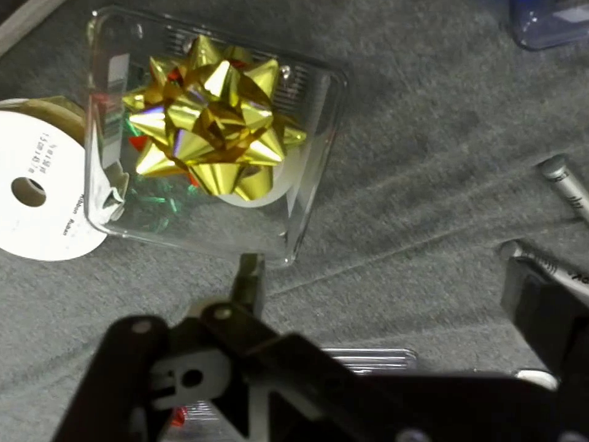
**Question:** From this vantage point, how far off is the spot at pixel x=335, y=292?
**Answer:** Approximately 13.2 inches.

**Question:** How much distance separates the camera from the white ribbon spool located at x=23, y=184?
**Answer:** It's 10.8 inches away.

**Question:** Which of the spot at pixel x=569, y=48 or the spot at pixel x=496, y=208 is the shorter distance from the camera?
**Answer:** The spot at pixel x=569, y=48 is nearer the lens.

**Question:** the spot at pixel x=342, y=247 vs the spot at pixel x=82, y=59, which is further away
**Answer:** The spot at pixel x=342, y=247 is further.

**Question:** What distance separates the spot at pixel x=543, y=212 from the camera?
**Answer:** About 11.4 inches from the camera.

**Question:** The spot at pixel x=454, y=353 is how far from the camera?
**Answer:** Close to 14.7 inches.

